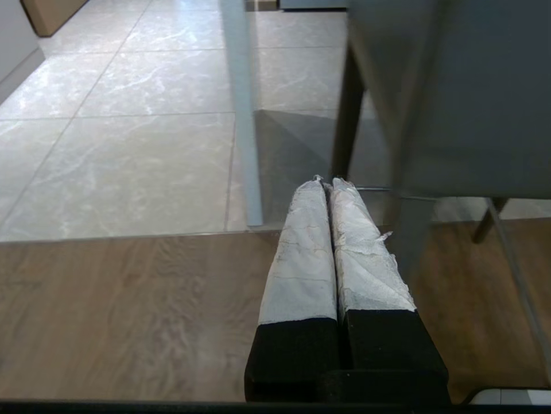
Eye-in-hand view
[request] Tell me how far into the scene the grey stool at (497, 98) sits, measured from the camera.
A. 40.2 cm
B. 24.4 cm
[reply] B
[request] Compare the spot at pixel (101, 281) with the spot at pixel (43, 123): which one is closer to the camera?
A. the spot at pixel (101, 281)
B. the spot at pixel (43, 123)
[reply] A
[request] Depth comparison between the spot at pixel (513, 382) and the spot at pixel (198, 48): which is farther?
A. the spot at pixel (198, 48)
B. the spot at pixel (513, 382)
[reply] A
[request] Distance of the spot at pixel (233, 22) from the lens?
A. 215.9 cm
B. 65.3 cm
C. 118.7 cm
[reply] B
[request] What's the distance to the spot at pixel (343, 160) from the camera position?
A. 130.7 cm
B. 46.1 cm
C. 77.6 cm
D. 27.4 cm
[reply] C
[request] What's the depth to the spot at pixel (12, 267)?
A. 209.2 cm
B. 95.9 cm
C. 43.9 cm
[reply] B
